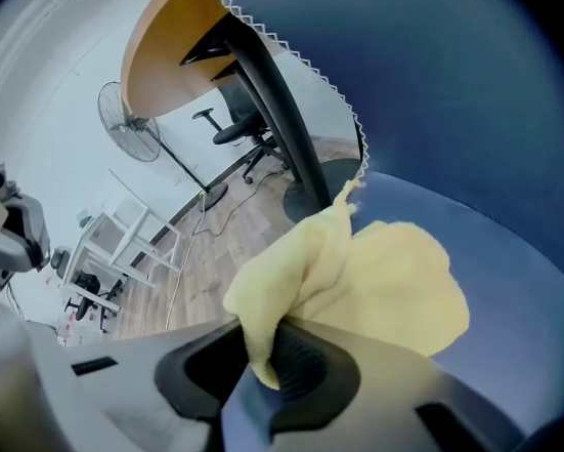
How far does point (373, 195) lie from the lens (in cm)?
14.4

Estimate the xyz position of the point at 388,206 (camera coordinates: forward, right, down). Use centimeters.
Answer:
(13.6, 10.2, -1.9)

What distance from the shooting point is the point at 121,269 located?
83.6 centimetres

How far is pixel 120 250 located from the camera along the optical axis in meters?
0.728

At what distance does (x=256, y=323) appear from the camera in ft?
0.289

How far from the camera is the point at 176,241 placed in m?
1.119

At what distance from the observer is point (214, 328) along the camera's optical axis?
2.95 inches

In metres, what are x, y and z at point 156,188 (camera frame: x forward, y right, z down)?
(1.322, -1.324, -0.430)

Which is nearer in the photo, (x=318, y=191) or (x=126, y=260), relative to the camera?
(x=318, y=191)

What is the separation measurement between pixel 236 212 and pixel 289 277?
3.418ft

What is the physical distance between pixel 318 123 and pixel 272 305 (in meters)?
1.501

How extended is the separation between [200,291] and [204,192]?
115.6cm

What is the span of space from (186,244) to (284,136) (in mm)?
1163

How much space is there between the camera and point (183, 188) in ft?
4.874

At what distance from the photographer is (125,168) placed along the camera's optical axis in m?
1.069

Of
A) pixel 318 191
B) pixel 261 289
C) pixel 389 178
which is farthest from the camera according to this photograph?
pixel 318 191

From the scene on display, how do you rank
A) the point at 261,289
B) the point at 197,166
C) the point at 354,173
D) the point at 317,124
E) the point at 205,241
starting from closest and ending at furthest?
the point at 261,289, the point at 354,173, the point at 205,241, the point at 317,124, the point at 197,166

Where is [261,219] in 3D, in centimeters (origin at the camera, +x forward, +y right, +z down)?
(90.9, -12.0, -3.7)

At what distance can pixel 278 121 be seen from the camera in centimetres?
38.7

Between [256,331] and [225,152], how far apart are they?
1.814 metres

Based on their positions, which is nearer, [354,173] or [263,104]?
[263,104]

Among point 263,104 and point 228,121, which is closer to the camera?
point 263,104

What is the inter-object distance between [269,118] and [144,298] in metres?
1.638
